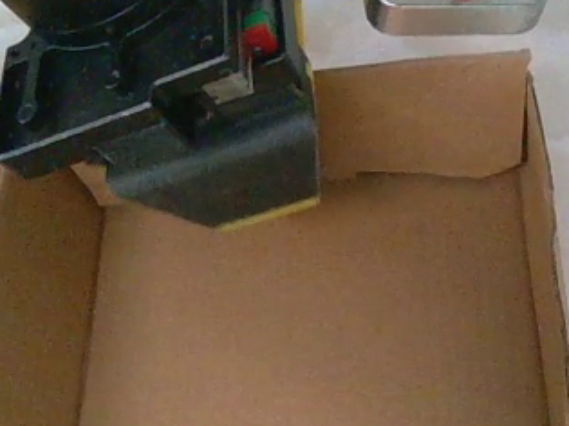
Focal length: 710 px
The shallow tray @ (320, 399) — depth?
A: 0.100 m B: 0.218 m
B
If I drew a straight line from the surface at (206, 197) to the shallow tray @ (320, 399), how long would it be?
A: 0.244 m B: 0.134 m C: 0.074 m
C
How far are the surface at (521, 107) and the surface at (91, 287) from each other?
A: 0.104 m B: 0.233 m C: 0.069 m D: 0.155 m
D
What depth would a depth sensor at the camera report for the surface at (268, 168)?
A: 0.182 m B: 0.090 m
A
Determine whether the surface at (286, 271) is positioned farther from the camera than the surface at (309, 105).
A: No B: Yes
B
